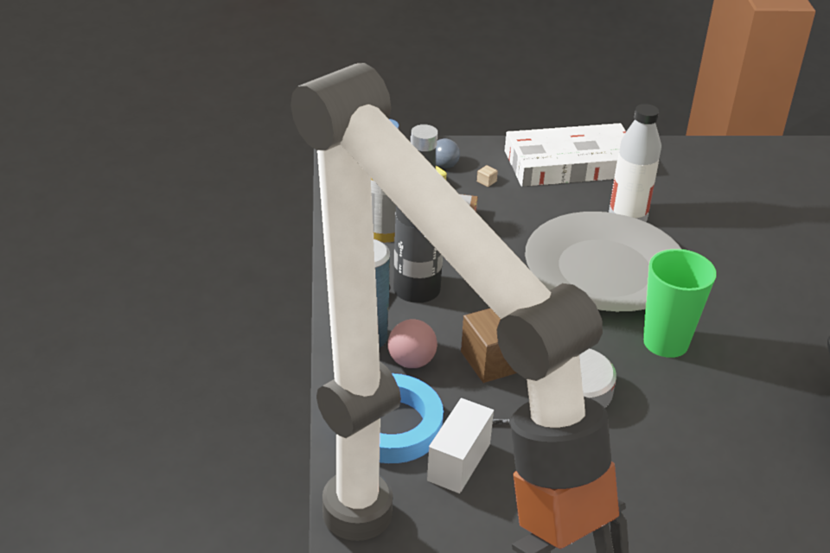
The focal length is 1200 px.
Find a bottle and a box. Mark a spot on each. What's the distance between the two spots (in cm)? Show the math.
Bottle: pixel (637, 165), depth ≈ 157.8 cm
Box: pixel (565, 154), depth ≈ 171.5 cm
Gap across the image ≈ 8.3 cm
Depth gap = 171.5 - 157.8 = 13.7 cm
Distance = √(gap across the image² + depth gap²) = √(8.3² + 13.7²) = 16.0 cm
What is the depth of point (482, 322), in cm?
138.1
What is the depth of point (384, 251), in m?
1.36
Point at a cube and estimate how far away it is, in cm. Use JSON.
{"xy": [487, 175], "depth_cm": 169.2}
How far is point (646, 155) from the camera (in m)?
1.57
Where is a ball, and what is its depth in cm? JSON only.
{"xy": [447, 153], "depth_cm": 170.6}
